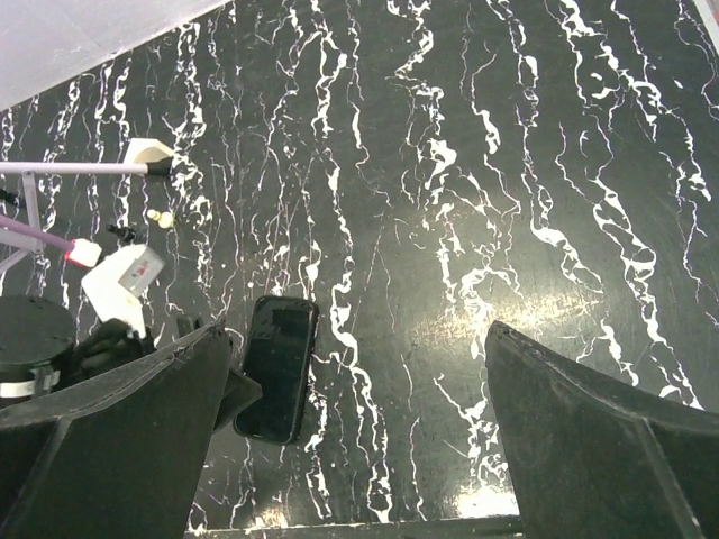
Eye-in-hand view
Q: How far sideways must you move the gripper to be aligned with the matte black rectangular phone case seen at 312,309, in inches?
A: Estimate: 1.9 inches left.
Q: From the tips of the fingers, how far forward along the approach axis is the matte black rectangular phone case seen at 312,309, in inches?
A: Approx. 7.6 inches.
